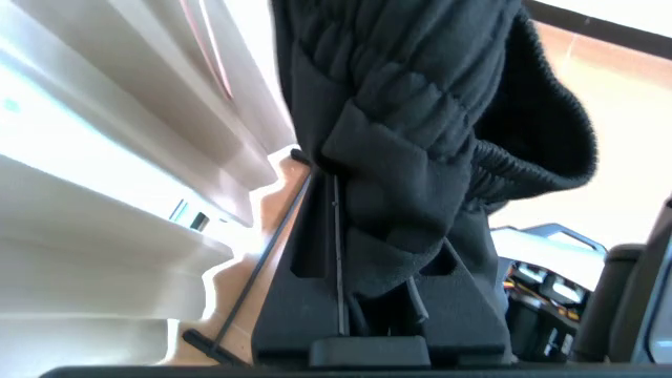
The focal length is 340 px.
(1) Compute the depth of the surface at (232, 207) in camera coordinates. A rough figure will do.
Solution: It's 1.12 m away.
(2) From where the camera stands, is the surface at (276, 208) or the surface at (225, 188) closer?
Solution: I'd say the surface at (225, 188).
(3) I need the actual distance from the surface at (123, 174) to the surface at (225, 188), not the on-screen one. A rough figure will do.
Solution: It comes to 0.38 m.
(4) please estimate depth for the surface at (123, 174)
A rough figure will do.
Solution: Roughly 0.71 m from the viewpoint.
(5) Please compute the straight-line distance between the surface at (276, 208) and the surface at (232, 207). A rough figure will do.
Solution: ~0.23 m
(6) What distance separates the surface at (189, 290) from the camera? A rough figure will do.
Solution: About 1.15 m.
(7) Calculate the distance from the surface at (189, 290) to the surface at (214, 254). A rough figure will do.
Solution: Roughly 0.14 m.
(8) does the camera sit more than 0.72 m from the surface at (180, 312)
Solution: Yes
